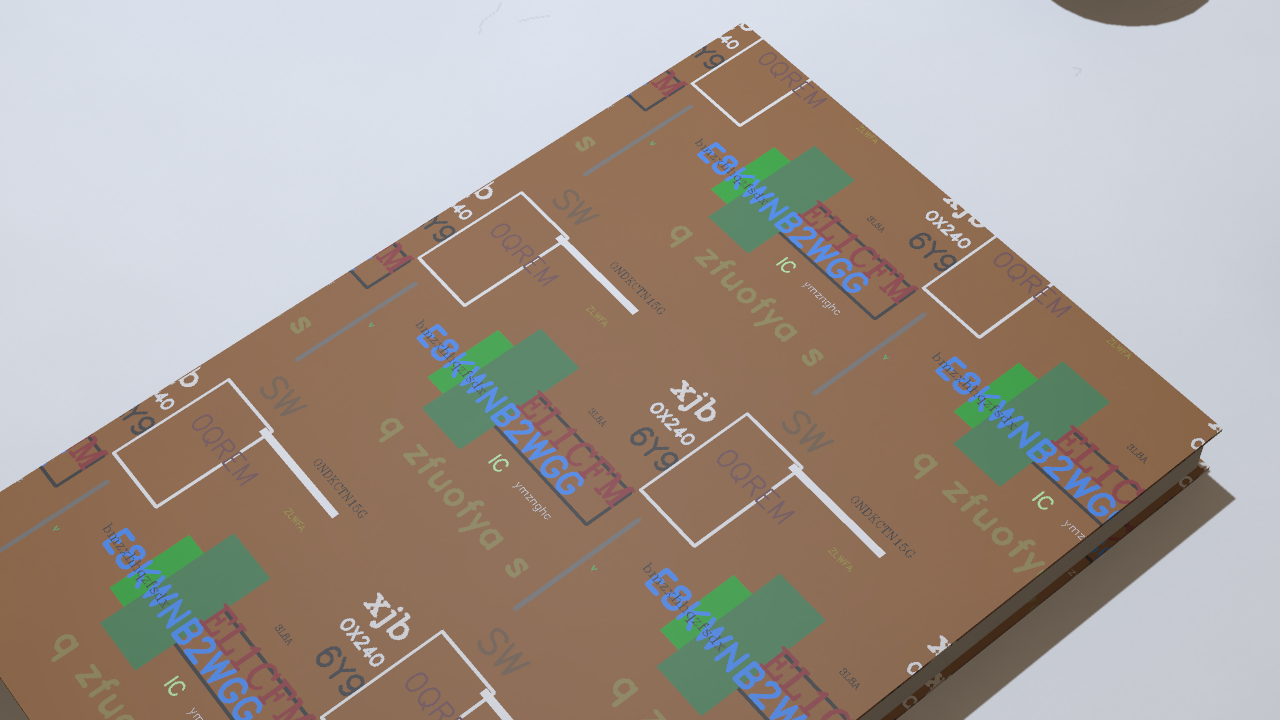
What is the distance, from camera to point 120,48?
47.9 centimetres

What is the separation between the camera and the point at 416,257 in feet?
1.39

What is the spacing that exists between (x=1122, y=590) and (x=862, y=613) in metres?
0.05

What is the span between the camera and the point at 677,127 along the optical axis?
438 millimetres

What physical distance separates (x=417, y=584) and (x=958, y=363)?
11.1cm

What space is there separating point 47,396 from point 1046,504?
0.20 metres

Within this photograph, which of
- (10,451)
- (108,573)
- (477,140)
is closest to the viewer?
(108,573)

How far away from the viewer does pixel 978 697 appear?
1.238 ft

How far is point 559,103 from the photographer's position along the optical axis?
46.3 cm

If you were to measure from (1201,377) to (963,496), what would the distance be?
0.208 feet

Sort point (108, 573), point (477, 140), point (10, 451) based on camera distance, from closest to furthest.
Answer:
point (108, 573)
point (10, 451)
point (477, 140)

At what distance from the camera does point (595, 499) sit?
1.272 ft

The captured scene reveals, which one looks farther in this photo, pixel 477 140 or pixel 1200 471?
pixel 477 140

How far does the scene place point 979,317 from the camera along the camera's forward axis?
0.41 metres

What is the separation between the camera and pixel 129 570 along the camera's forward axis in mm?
384

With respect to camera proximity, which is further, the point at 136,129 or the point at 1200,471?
the point at 136,129

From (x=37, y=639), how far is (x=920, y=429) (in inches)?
6.55

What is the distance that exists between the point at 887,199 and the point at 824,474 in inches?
2.64

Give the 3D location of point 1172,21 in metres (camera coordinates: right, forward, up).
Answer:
(0.119, 0.469, 0.076)

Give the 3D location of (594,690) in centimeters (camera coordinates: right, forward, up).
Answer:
(-0.8, 36.6, -5.8)

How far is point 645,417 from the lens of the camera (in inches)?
15.65

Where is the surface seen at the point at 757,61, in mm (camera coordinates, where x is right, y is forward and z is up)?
(25, 448, 64)
